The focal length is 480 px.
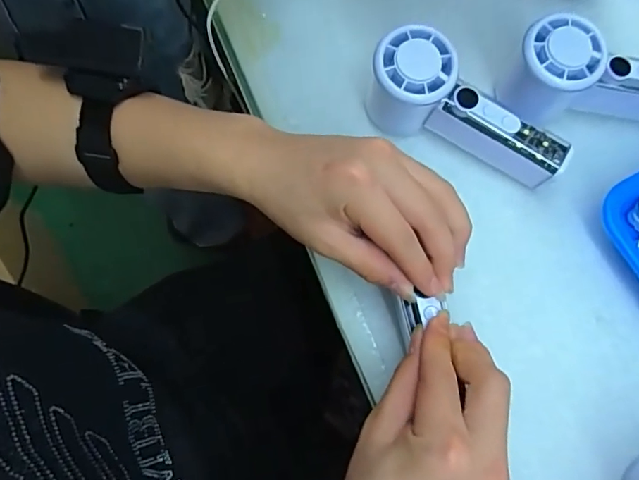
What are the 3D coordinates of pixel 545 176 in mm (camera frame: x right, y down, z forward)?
(162, -44, 343)

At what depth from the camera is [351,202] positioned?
0.27 meters

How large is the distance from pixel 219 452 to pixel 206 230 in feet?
2.08

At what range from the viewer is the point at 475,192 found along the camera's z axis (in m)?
0.37

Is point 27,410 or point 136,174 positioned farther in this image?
point 136,174

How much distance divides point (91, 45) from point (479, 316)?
12.27 inches

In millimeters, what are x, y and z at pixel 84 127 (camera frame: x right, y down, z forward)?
(-152, -71, 322)

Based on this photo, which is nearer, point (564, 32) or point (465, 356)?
point (465, 356)

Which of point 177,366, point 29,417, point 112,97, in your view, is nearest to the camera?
point 29,417

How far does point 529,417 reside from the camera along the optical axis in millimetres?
329

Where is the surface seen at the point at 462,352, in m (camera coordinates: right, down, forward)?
(0.083, 0.066, 0.272)

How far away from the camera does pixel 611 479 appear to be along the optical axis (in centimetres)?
30.9

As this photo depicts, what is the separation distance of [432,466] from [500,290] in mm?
171

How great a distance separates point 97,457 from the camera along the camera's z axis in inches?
11.84

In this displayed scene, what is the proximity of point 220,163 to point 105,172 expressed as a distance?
3.67 inches

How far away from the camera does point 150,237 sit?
3.967 ft

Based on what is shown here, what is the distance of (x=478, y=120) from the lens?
0.34 meters

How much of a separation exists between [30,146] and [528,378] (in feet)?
1.24

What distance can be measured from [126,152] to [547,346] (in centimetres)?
32.2

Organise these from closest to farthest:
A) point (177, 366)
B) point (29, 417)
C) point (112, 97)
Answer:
1. point (29, 417)
2. point (112, 97)
3. point (177, 366)

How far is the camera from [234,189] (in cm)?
31.5

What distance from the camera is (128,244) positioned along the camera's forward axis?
3.974ft
